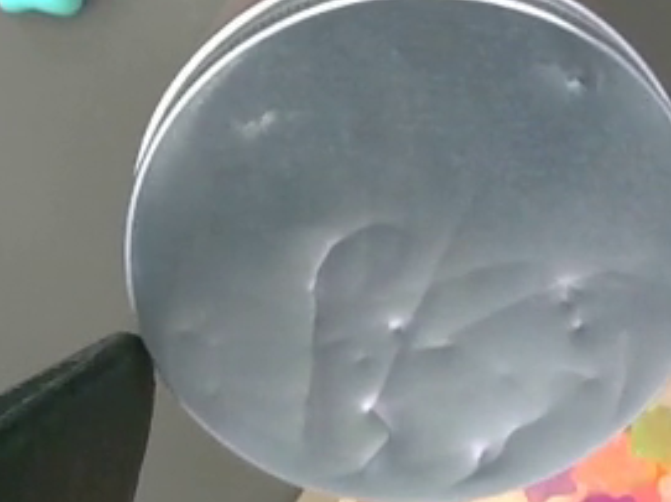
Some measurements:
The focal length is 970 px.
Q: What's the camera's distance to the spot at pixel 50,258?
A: Around 25.7 cm.
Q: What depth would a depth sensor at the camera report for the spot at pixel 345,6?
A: Around 12.5 cm.
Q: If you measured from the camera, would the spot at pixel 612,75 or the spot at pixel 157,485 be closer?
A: I'd say the spot at pixel 612,75.
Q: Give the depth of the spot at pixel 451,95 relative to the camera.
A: About 12.8 cm.
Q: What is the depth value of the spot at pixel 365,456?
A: That's 15.3 cm.
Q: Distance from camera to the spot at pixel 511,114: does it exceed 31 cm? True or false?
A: False
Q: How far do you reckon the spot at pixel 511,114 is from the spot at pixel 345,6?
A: Roughly 2.6 cm in a straight line.
